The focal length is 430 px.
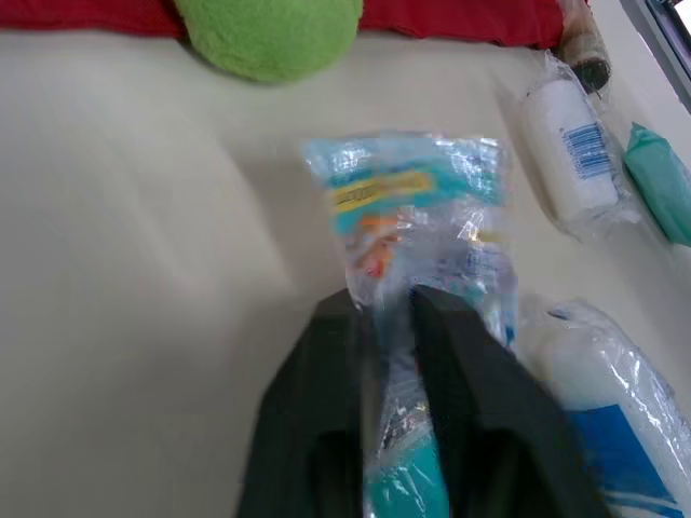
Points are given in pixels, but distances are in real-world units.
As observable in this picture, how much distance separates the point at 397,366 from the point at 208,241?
0.051 metres

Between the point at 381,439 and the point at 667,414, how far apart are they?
0.336 ft

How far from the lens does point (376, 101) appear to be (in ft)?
0.489

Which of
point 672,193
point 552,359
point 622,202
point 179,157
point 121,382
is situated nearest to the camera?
point 121,382

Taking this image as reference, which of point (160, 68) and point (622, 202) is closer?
point (160, 68)

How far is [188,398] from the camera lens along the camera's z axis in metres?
0.079

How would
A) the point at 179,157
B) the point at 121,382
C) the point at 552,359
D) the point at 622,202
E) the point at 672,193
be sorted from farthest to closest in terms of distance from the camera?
the point at 672,193
the point at 622,202
the point at 552,359
the point at 179,157
the point at 121,382

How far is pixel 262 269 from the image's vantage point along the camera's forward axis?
9.8 cm

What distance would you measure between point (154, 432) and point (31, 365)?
22mm

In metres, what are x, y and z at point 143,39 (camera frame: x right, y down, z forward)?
(-0.049, -0.053, 0.101)

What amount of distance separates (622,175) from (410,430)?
286 millimetres

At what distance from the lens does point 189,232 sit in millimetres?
91

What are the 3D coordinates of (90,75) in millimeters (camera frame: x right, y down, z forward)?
(-54, -39, 89)

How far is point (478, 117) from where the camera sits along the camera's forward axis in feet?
0.637

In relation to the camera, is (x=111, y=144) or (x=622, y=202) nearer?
(x=111, y=144)

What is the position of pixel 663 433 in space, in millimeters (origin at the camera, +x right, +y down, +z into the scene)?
(99, 55, 131)

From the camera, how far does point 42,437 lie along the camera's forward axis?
0.064m

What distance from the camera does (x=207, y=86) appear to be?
4.20 inches

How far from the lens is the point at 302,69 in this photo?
4.72 inches

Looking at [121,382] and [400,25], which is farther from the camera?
[400,25]

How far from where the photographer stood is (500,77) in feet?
0.743

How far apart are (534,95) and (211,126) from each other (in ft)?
0.548

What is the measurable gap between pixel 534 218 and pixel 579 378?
0.084 m
